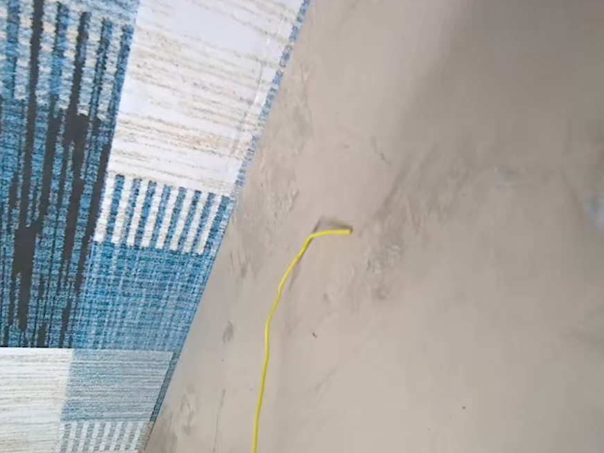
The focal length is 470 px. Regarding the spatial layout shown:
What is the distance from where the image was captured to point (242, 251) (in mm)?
397

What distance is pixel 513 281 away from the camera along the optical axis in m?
0.19

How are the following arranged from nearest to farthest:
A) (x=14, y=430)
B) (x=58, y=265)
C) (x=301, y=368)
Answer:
(x=301, y=368)
(x=58, y=265)
(x=14, y=430)

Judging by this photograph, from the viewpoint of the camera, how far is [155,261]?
1.520 ft

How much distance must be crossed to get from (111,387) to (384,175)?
449mm

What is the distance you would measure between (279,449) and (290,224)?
14.9 cm

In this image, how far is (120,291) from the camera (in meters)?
0.47

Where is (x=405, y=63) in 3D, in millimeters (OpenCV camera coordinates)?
(53, -77, 259)

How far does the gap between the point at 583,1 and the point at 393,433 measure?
0.19 m

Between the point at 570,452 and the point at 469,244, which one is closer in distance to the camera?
the point at 570,452

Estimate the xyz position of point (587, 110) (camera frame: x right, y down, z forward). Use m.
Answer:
(0.101, -0.037, 0.177)

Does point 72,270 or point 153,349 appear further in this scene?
point 153,349

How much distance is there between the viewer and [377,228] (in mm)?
260

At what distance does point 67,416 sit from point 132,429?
91mm

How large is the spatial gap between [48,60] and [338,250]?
0.772ft

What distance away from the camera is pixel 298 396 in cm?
30.4

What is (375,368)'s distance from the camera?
24.7 cm

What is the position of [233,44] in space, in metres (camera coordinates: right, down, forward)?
(-0.053, -0.126, 0.373)

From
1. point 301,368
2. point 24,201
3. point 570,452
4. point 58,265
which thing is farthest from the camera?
point 58,265

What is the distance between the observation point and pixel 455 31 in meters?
0.23

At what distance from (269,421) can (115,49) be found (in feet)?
0.89

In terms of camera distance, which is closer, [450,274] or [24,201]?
[450,274]

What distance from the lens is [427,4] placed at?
9.88 inches
